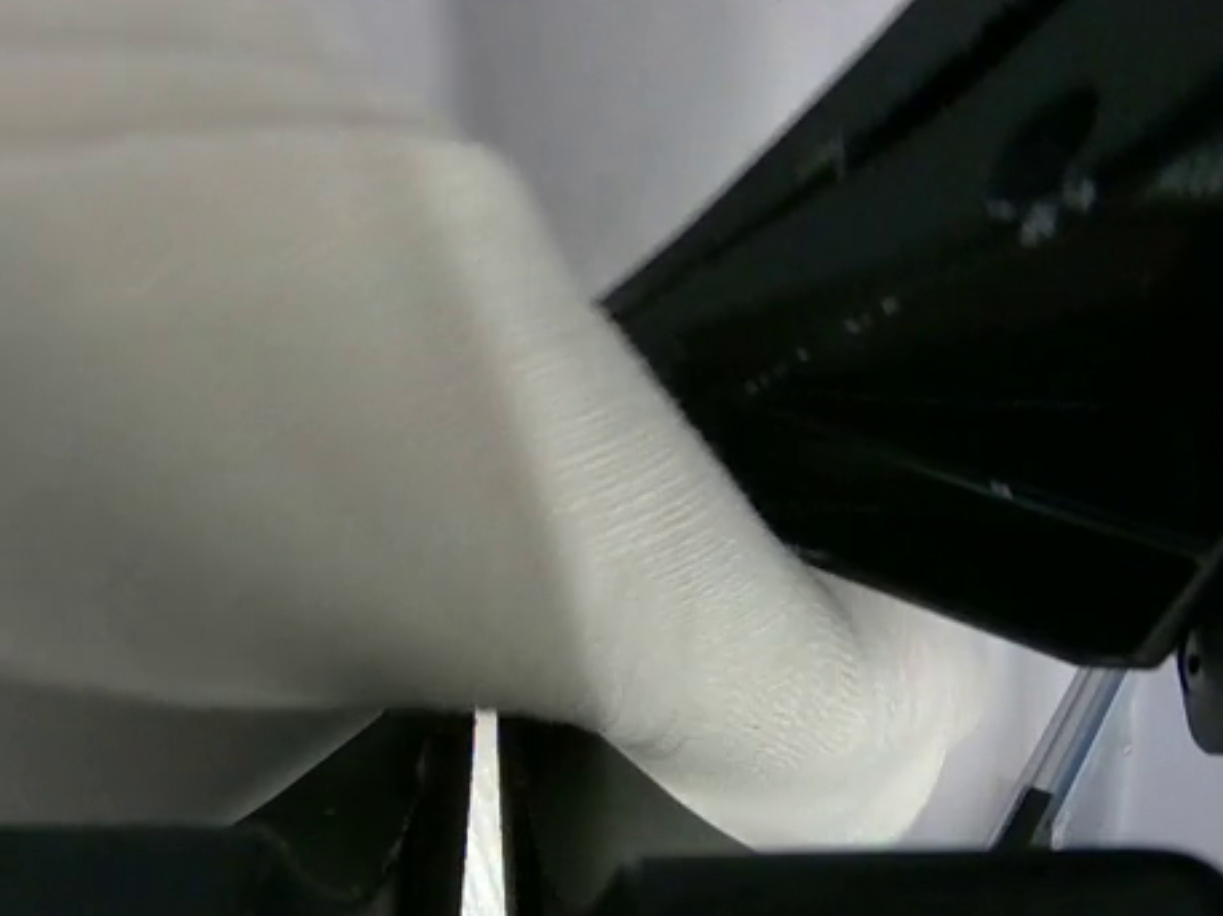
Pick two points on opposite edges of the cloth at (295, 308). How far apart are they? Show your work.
True size ~ 7.6 cm
Endpoints: (210, 706), (348, 64)
Size in pixels = sqrt((348 - 210)**2 + (706 - 64)**2) = 657 px
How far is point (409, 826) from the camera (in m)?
0.08
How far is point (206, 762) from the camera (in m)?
0.13
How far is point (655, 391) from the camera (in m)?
0.12
